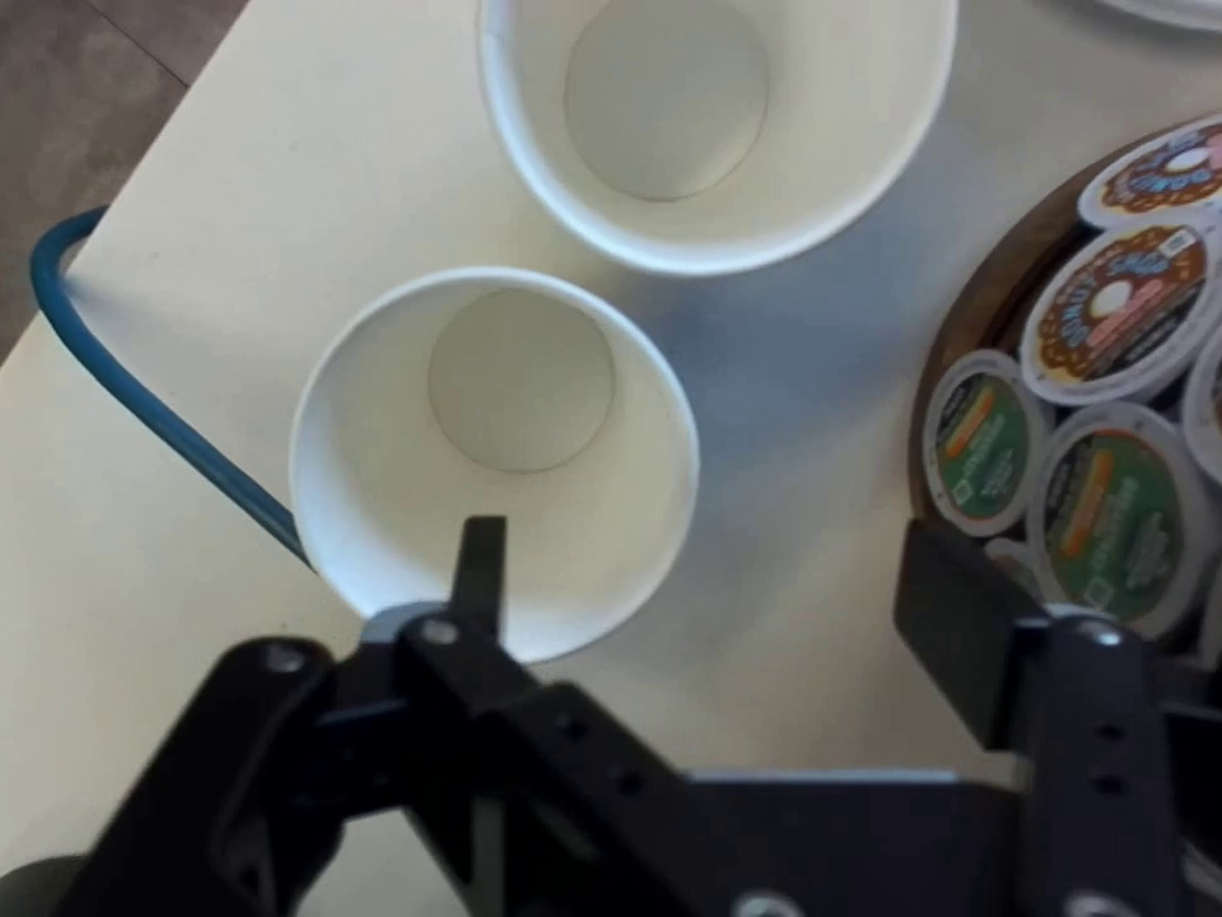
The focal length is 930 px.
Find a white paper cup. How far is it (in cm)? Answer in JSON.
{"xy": [712, 122], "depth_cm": 27.9}
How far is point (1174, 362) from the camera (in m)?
0.192
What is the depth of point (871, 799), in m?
0.093
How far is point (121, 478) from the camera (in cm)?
33.1
